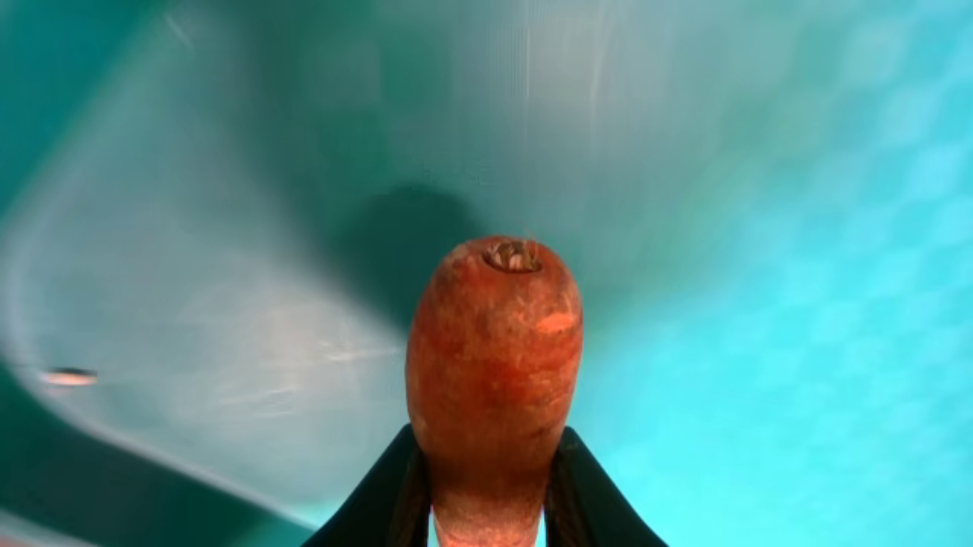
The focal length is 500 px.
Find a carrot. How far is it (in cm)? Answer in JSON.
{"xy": [494, 336], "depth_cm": 6.3}
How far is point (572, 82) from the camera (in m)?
0.086
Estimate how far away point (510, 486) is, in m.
0.075
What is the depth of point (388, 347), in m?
0.104
